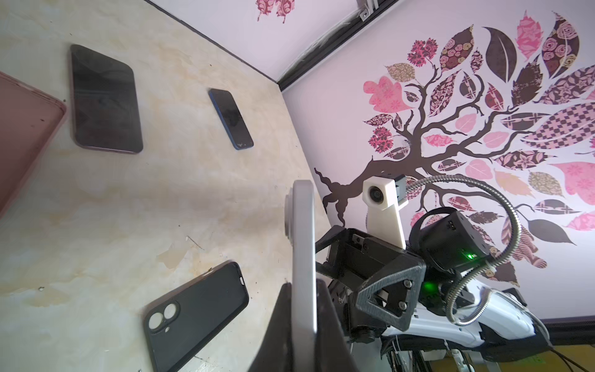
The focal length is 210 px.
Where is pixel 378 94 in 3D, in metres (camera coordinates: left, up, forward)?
(-0.278, 0.278, 0.746)

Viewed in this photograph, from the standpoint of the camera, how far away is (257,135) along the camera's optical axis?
23.16 inches

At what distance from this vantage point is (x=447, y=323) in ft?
1.383

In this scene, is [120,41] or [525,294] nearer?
[120,41]

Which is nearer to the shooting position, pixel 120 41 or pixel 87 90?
pixel 87 90

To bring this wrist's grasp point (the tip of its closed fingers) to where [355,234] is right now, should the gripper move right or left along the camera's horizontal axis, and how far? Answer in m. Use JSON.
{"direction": "right", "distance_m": 0.077}

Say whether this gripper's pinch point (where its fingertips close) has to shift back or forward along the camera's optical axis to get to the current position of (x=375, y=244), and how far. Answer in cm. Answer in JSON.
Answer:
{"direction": "forward", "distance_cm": 15.7}

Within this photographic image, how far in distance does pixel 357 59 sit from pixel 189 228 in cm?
76.5

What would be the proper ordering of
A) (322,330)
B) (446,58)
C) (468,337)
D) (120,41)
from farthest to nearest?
(446,58), (468,337), (120,41), (322,330)

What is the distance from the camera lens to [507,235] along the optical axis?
59.1 cm

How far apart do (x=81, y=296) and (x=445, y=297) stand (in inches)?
16.56

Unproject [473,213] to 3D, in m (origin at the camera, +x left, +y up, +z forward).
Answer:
(-0.520, -0.102, 0.627)

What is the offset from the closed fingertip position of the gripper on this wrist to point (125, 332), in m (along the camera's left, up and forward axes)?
(0.192, -0.107, 0.133)

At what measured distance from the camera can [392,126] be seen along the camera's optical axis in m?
0.729

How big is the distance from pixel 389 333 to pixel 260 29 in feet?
2.744

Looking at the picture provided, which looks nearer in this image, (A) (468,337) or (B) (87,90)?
(B) (87,90)

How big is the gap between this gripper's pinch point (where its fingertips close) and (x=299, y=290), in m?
0.030

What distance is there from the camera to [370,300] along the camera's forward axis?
0.647 ft

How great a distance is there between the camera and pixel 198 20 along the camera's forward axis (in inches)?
21.65

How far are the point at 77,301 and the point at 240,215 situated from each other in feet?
0.795

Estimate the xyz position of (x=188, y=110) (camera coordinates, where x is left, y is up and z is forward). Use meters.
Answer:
(0.225, 0.125, 0.417)

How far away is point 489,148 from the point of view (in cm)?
60.4

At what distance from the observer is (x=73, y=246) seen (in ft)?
0.719

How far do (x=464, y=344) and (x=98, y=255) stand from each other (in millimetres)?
626

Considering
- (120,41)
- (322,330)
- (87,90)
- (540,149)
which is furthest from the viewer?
(540,149)

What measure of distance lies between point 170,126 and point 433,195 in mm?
741

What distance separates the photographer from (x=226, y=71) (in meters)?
0.583
